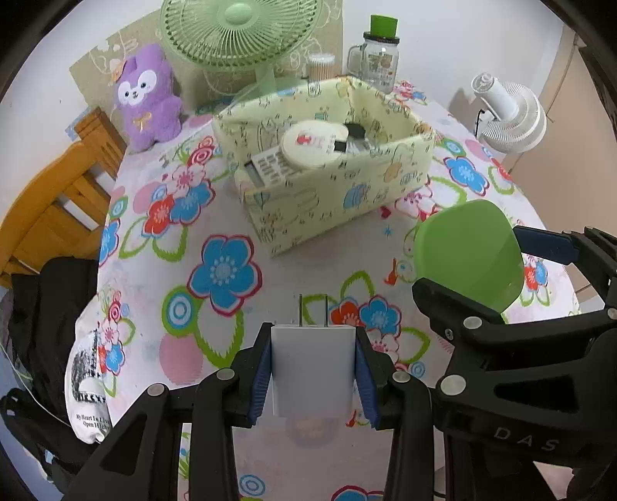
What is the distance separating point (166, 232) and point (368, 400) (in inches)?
12.04

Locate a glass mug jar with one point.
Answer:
(380, 58)

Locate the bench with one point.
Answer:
[54, 199]

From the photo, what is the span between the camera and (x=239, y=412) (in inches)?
2.39

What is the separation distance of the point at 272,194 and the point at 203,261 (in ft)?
0.448

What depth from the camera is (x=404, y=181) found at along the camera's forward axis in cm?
22.8

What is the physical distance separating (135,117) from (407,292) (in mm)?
531

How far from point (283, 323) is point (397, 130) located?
0.247 meters

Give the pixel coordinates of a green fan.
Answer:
[241,30]

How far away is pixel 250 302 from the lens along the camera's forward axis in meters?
0.230

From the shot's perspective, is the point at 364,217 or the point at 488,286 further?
the point at 364,217

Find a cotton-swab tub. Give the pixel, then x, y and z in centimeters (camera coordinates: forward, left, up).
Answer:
(319, 66), at (35.4, -1.8, 41.9)

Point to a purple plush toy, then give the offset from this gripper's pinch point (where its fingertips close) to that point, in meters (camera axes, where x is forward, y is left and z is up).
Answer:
(149, 96), offset (0.136, 0.295, 0.349)

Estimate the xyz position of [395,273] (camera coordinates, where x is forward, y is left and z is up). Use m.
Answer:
(0.235, -0.087, -0.005)

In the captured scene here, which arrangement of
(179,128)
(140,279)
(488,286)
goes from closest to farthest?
(488,286) → (140,279) → (179,128)

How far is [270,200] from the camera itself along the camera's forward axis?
0.167m

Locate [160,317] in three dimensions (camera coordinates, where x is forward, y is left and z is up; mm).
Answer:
(226, 170, -55)

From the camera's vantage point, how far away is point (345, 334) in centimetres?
10.2

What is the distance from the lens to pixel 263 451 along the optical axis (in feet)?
0.564

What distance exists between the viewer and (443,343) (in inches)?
8.03

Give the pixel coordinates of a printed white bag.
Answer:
[88, 381]

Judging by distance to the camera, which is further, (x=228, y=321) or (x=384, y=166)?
(x=228, y=321)

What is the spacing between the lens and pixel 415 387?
0.066 m
